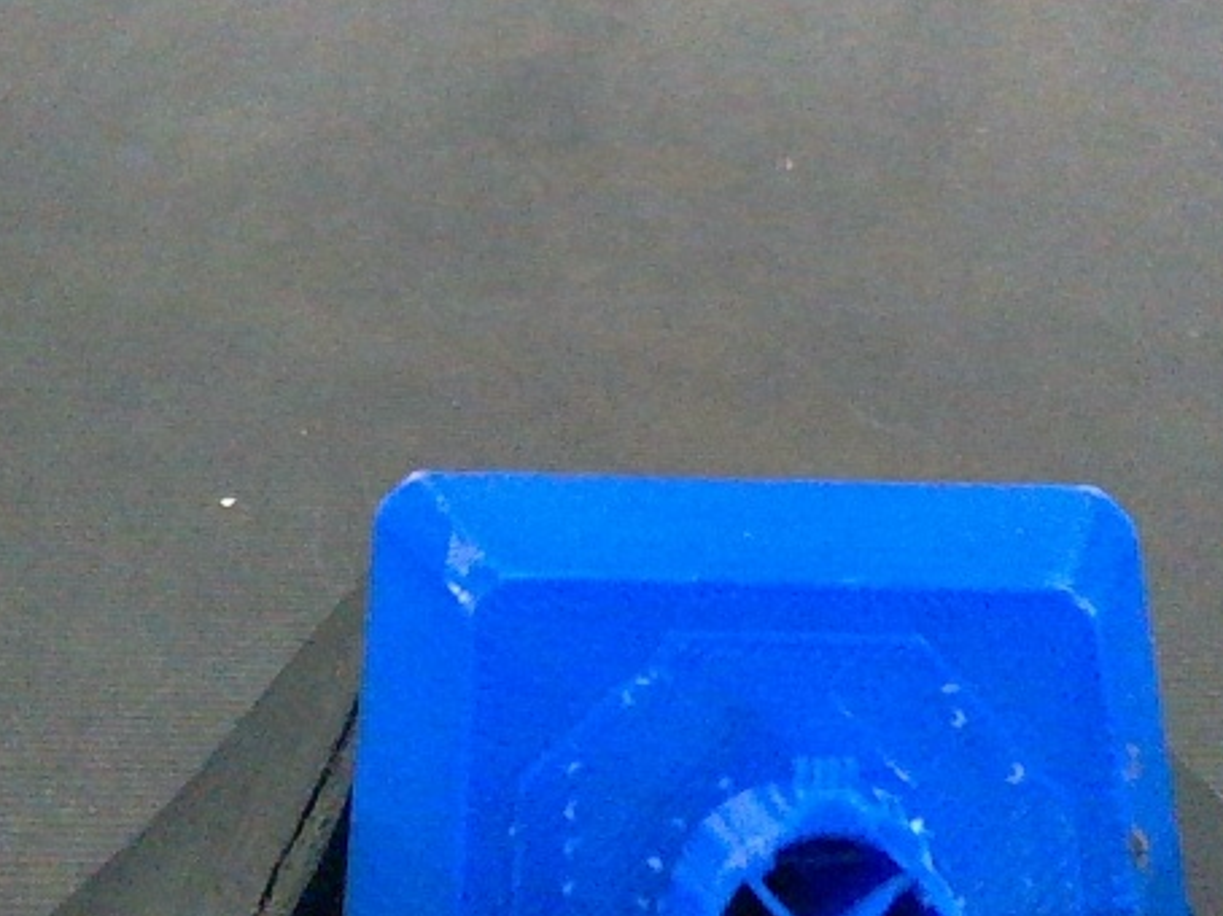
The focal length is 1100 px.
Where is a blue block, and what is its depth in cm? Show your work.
Pixel: (677, 707)
Edge pixels: (362, 704), (1157, 704)
Size in pixels = 1157 − 362 = 795 px
Physical size ≈ 4.6 cm
Depth = focal length × physical size ÷ size in pixels = 1100 × 4.6 ÷ 795 = 6.4 cm
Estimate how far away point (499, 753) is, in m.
0.060
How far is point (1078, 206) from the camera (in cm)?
49.3
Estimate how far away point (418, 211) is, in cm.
48.6
